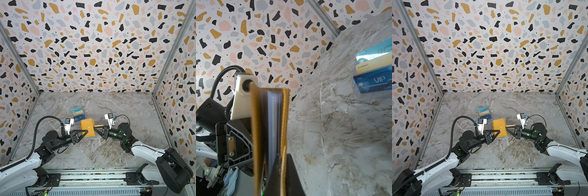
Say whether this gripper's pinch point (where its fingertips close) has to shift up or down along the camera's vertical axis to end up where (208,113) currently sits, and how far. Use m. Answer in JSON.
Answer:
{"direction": "up", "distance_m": 0.020}

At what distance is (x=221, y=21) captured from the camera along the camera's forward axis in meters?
0.55

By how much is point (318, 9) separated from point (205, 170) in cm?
156.4

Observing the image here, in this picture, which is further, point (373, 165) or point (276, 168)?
point (373, 165)

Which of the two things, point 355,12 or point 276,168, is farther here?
point 355,12

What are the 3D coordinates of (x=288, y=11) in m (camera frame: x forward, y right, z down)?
(0.638, -0.035, -0.476)

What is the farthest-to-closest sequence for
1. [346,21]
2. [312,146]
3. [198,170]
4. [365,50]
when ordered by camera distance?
1. [198,170]
2. [346,21]
3. [312,146]
4. [365,50]

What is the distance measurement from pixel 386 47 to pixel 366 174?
27.1 cm

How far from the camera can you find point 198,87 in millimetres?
573

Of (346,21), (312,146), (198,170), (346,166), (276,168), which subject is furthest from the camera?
(198,170)

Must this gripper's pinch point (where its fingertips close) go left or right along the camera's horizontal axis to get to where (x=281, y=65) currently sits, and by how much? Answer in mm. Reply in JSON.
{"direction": "left", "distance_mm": 74}

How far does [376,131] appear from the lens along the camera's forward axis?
0.26m

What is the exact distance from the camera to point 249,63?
2.079ft

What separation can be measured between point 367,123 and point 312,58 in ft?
1.81

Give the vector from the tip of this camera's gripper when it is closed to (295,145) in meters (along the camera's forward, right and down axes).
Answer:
(0.343, 0.012, 0.123)

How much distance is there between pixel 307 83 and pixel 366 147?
1.477 ft

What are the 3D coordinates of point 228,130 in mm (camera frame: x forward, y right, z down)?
(158, -100, 46)

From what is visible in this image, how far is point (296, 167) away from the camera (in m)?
0.37

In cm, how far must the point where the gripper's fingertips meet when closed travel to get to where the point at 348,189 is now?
22.2

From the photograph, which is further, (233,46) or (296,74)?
(296,74)

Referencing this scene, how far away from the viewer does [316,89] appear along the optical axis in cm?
54.6

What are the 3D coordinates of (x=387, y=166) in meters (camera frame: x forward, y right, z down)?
(0.215, 0.166, 0.114)

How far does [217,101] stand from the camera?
0.62 metres

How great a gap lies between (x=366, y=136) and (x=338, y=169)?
0.317 ft

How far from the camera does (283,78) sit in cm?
71.2

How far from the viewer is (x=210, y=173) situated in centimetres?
100.5

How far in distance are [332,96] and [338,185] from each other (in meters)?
0.26
